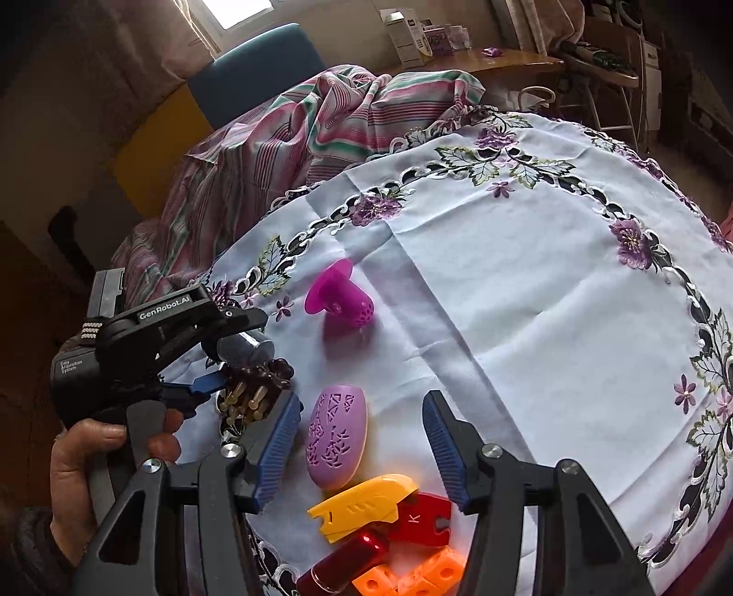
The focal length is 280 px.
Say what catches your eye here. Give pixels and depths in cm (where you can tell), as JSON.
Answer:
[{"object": "wooden desk", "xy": [504, 60]}, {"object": "striped pink cloth", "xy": [275, 138], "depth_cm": 39.9}, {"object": "dark red tube", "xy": [344, 564]}, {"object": "yellow clip", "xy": [362, 504], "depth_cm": 14.0}, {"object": "red clip", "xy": [424, 518], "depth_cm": 13.0}, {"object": "lilac oval brush", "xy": [337, 436], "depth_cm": 17.0}]

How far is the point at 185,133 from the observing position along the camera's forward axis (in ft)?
1.892

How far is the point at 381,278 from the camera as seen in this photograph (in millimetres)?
252

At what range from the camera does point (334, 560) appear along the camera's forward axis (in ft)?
0.414

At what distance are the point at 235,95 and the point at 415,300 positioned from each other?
0.813 metres

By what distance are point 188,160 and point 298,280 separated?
0.576m

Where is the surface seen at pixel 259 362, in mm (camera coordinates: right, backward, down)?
(-87, -230, 37)

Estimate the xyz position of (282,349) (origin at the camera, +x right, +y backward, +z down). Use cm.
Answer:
(-7.3, -25.7, 2.7)

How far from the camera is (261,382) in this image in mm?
187

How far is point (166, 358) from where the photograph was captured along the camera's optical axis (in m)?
0.144

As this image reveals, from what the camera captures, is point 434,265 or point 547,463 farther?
point 434,265

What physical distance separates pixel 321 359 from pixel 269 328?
0.076 metres

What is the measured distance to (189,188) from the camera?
526 millimetres

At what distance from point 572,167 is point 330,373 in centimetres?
35.7

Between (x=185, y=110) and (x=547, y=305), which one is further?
(x=185, y=110)

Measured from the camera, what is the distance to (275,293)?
299 mm

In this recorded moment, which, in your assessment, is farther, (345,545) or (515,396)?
(515,396)

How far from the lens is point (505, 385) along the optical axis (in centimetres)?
16.6
